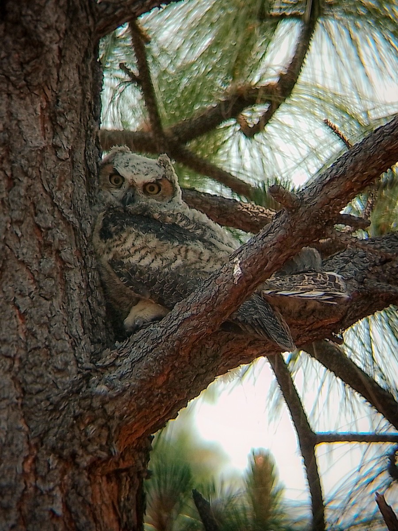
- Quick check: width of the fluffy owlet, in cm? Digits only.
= 19.5
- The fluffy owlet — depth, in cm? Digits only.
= 119.4
